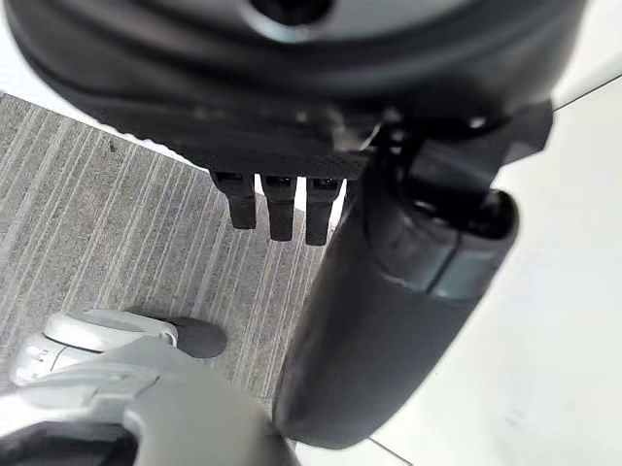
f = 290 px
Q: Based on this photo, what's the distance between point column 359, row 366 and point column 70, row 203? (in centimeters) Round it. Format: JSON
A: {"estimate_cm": 63}
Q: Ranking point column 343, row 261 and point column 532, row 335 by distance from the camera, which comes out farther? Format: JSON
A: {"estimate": "point column 532, row 335"}
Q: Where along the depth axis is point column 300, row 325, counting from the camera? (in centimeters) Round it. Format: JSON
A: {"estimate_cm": 7}
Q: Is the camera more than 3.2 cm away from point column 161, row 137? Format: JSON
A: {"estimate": true}
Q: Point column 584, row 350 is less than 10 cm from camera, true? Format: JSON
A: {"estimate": false}
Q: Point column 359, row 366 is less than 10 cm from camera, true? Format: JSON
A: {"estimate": true}
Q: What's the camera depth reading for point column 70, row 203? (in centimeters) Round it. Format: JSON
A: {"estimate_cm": 50}
